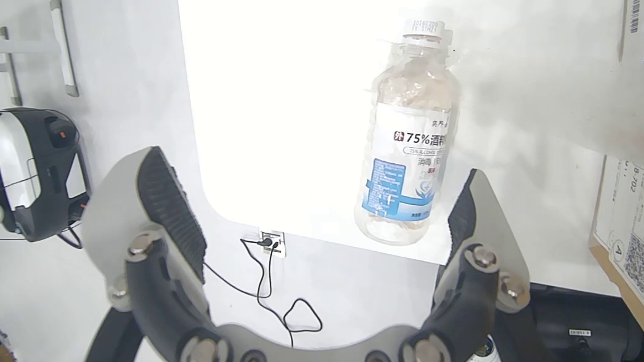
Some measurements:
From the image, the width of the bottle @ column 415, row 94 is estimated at 0.059 m.
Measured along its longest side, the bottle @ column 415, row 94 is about 0.177 m.
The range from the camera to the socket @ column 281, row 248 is 1.140 m.
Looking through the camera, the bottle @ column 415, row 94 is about 0.212 m away.
